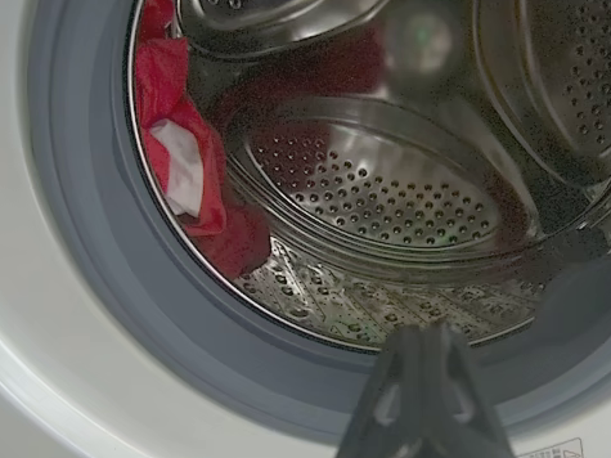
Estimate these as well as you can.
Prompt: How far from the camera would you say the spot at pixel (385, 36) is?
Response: about 65.5 cm

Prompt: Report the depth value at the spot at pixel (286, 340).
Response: about 43.4 cm

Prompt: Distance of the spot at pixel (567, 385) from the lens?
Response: about 33.5 cm

